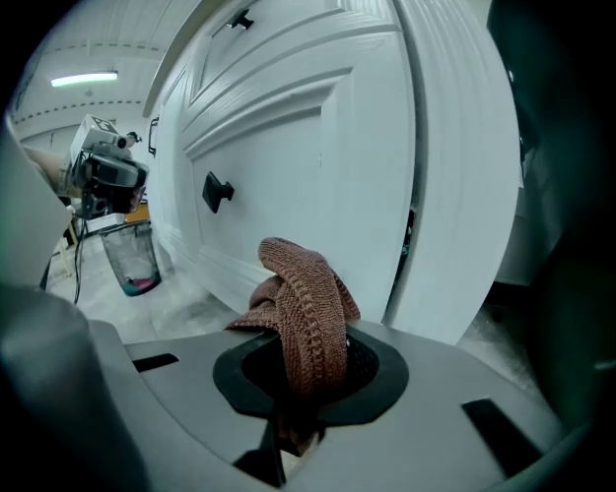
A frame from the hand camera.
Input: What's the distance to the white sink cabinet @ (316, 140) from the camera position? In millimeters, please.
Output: 73 millimeters
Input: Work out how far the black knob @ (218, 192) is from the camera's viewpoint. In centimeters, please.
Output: 11.5 centimeters
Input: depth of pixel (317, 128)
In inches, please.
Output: 2.8 inches
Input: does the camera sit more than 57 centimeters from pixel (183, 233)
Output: no
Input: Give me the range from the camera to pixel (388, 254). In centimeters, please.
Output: 7.0 centimeters
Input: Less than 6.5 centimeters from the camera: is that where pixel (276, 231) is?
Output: no
